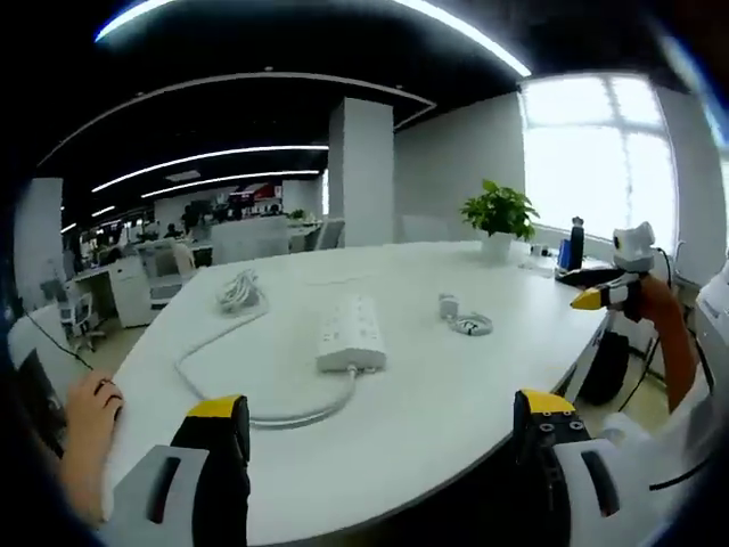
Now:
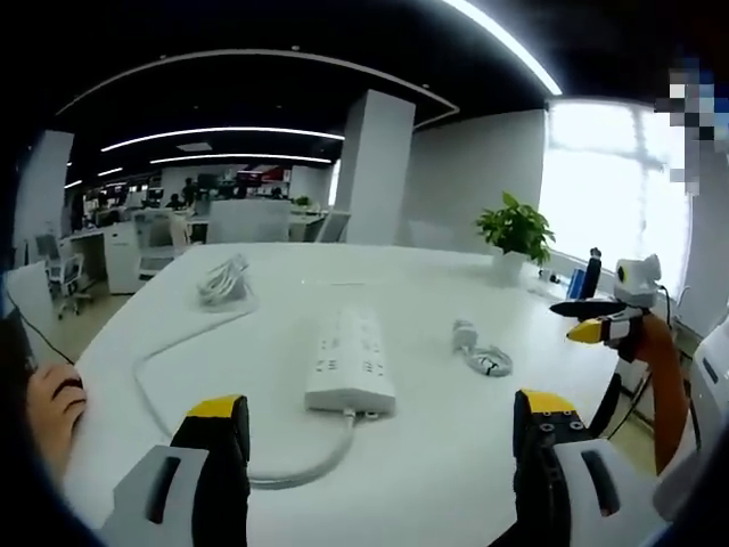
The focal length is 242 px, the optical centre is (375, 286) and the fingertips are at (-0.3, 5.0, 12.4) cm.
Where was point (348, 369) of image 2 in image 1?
[347, 336]
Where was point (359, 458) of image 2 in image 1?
[361, 402]
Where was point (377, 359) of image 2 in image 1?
[371, 327]
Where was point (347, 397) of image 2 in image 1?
[349, 356]
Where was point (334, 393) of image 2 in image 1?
[337, 355]
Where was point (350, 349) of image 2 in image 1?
[348, 323]
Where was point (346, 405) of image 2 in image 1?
[348, 362]
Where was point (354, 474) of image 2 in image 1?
[356, 411]
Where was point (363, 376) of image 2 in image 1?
[360, 340]
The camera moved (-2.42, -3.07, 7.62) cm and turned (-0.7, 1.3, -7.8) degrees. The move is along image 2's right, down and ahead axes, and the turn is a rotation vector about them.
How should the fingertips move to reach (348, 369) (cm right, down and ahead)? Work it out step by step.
Match in image 1: (347, 336)
Lens distortion: too large to triangulate
Depth by eye ≈ 24.3 cm
Right of the camera ≈ -2.8 cm
Down from the camera ≈ 8.7 cm
Offset = (right, down, depth) - fingertips = (-2.8, 8.7, 24.3) - (-0.3, 5.0, 12.4) = (-2.5, 3.7, 11.9) cm
If I closed now, would that point be between the fingertips? no
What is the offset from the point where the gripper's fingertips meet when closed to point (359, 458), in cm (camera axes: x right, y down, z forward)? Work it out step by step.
Match in image 1: (361, 402)
Lens distortion: too large to triangulate
Depth by eye ≈ 17.1 cm
Right of the camera ≈ -1.4 cm
Down from the camera ≈ 14.9 cm
Offset = (right, down, depth) - fingertips = (-1.4, 14.9, 17.1) - (-0.3, 5.0, 12.4) = (-1.1, 9.9, 4.7) cm
If I closed now, would that point be between the fingertips? no
